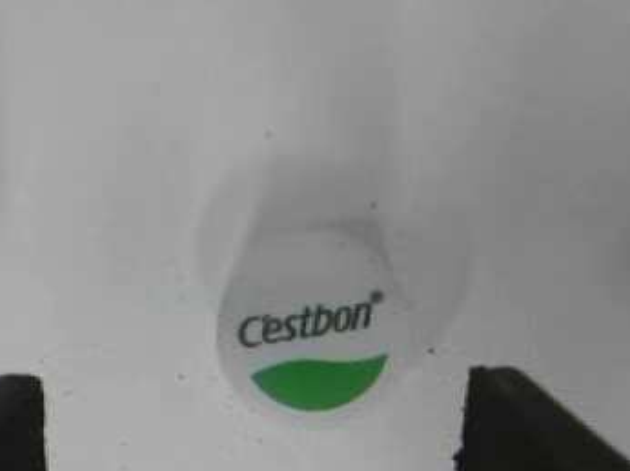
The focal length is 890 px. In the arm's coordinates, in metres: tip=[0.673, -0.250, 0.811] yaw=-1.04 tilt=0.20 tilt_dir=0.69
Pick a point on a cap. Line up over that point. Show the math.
Cap: at (310, 315)
Where the gripper would land: (259, 410)
Gap right in the image ~ 0.007 m
Gap up in the image ~ 0.016 m
Image right, in the arm's axes = (cos(yaw), sin(yaw)) = (cos(-1.04), sin(-1.04)) = (0.506, -0.862)
Image up, in the arm's axes = (-sin(yaw), cos(yaw)) = (0.862, 0.506)
Move = gap right * image right + gap up * image up = 0.007 * (0.506, -0.862) + 0.016 * (0.862, 0.506) = (0.017, 0.002) m
New position = tip + move = (0.673, -0.250) + (0.017, 0.002) = (0.690, -0.248) m
Length of the move = sqrt(0.017**2 + 0.002**2) = 0.017 m
Lined up before the move (within 0.02 m)? 0.017 < 0.02, so yes
